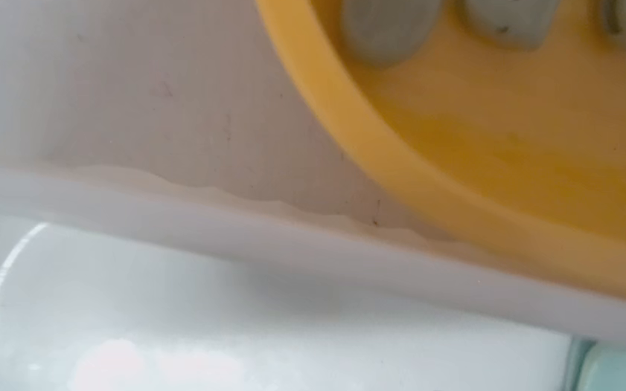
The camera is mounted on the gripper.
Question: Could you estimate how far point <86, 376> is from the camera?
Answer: about 5.1 in

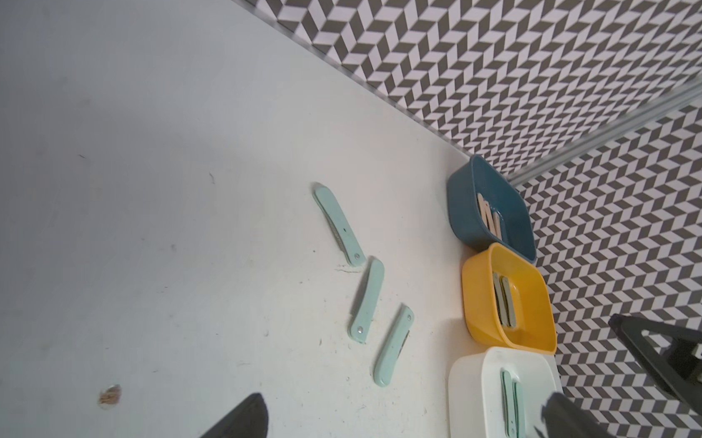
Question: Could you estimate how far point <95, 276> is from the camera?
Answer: about 8.4 in

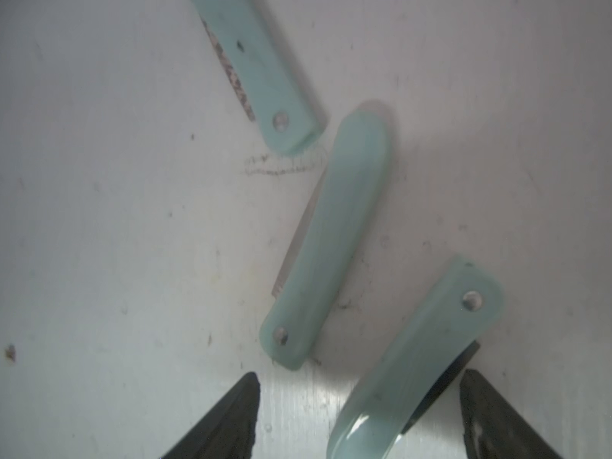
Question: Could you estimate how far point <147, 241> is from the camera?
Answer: about 5.3 in

